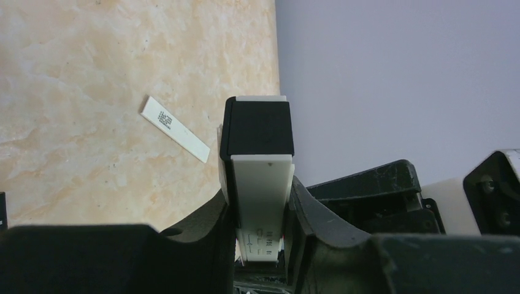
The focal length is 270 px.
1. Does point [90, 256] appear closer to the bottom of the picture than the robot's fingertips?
yes
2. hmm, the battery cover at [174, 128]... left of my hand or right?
left
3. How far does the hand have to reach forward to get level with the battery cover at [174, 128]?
around 7.1 inches
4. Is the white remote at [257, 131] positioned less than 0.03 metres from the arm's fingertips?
no
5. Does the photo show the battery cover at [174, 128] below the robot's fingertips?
no
